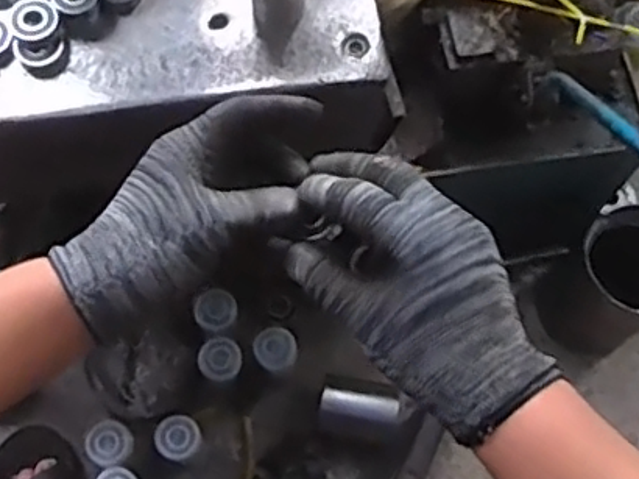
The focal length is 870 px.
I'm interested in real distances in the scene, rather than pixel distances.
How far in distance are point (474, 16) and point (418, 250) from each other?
0.404 m

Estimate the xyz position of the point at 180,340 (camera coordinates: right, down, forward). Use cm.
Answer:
(-15.1, 11.0, 93.6)

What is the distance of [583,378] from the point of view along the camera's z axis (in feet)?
3.320

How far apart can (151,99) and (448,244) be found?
29.0 cm

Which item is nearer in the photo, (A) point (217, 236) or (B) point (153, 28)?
(A) point (217, 236)

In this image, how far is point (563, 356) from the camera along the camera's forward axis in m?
1.011

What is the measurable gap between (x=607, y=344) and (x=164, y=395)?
1.670 ft

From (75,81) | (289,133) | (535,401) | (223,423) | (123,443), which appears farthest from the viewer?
(223,423)

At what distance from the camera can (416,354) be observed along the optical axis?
0.424m

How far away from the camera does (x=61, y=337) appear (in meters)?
0.455

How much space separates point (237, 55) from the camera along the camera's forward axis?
0.636 metres

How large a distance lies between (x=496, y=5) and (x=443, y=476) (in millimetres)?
509

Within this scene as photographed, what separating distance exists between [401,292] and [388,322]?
0.016 m

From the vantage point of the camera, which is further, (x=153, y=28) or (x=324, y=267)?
(x=153, y=28)

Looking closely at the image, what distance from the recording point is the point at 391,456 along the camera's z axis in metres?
0.943

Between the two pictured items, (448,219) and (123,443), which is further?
(123,443)

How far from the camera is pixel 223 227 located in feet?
1.476

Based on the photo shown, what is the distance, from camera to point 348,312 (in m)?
0.443

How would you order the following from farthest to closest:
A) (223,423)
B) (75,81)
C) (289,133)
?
(223,423) > (75,81) > (289,133)

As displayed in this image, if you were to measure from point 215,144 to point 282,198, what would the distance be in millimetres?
48

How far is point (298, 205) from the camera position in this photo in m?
0.476

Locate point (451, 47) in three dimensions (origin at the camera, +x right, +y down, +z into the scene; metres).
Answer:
(0.113, -0.164, 0.751)

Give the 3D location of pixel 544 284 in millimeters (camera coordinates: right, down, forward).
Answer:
(263, 53, 1014)
